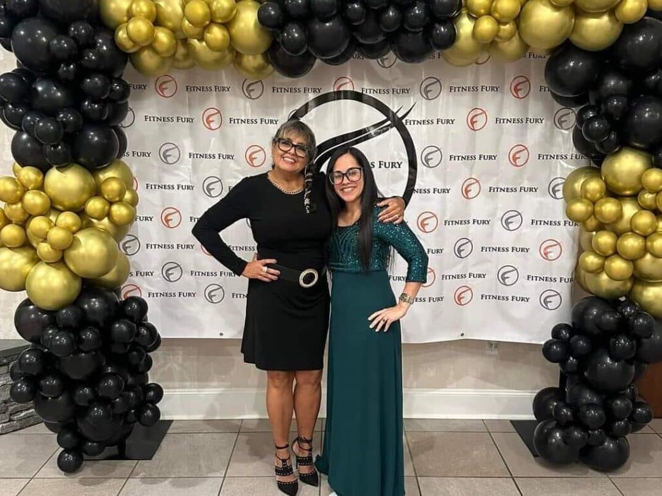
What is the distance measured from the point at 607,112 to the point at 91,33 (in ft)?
6.89

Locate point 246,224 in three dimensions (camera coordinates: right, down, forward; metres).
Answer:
(-0.44, -0.12, 2.85)

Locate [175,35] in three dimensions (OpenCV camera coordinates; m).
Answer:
(-0.66, -0.90, 2.31)

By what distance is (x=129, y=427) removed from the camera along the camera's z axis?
8.81 ft

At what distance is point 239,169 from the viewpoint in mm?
2794

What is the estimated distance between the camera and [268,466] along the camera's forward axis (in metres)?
2.68

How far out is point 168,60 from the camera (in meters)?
2.37

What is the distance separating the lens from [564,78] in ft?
7.55

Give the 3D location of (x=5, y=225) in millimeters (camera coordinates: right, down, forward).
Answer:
(-1346, -93, 2266)

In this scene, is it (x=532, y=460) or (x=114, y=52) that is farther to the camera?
(x=532, y=460)

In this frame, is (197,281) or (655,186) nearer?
(655,186)

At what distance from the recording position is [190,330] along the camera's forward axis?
2.95 m

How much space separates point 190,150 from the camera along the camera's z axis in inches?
109

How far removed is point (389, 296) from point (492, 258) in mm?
921

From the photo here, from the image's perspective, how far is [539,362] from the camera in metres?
3.10

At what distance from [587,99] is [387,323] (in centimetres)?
136

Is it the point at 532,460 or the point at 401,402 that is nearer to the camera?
the point at 401,402

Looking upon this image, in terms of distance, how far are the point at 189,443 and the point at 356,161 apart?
1.78 meters

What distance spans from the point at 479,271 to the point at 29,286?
212 centimetres

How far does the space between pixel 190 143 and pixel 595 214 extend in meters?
1.92

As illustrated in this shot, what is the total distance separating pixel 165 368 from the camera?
3107 millimetres
